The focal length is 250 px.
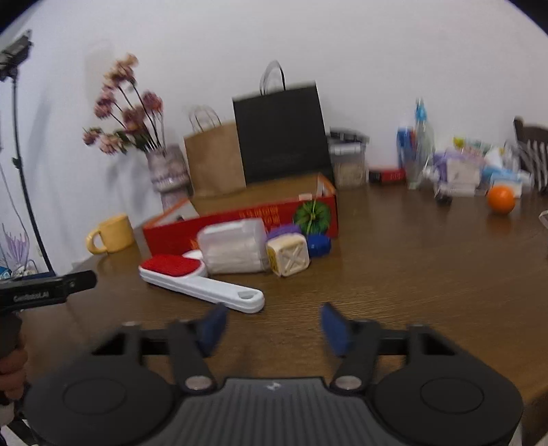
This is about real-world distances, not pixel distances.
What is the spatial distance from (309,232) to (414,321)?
223mm

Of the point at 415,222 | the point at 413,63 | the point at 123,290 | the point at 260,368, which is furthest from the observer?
the point at 413,63

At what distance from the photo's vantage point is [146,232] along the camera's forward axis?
0.400 metres

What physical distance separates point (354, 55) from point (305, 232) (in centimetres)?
68.1

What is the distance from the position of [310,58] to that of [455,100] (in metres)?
0.525

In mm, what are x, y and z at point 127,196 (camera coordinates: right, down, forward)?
(-631, -219, 943)

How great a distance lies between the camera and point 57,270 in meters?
1.208

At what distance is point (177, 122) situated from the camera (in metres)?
0.795

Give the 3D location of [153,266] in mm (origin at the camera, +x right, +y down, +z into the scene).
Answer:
(-177, 28, 340)

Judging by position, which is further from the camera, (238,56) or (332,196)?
(238,56)

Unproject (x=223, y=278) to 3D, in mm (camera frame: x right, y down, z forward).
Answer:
(-69, 42, 338)

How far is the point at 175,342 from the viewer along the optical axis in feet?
0.248

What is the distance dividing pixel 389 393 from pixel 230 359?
0.175 m

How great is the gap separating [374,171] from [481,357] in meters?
0.679

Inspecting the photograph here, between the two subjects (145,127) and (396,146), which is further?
(396,146)

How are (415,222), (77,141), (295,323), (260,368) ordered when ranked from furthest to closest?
(77,141) → (415,222) → (295,323) → (260,368)

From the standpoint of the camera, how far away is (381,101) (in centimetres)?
67.9

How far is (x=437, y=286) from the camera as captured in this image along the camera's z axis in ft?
0.748

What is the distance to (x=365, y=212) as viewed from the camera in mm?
480

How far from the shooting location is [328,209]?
0.370 meters

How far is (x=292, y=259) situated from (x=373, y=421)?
0.265 m

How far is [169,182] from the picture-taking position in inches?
30.24

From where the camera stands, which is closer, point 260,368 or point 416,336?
point 416,336
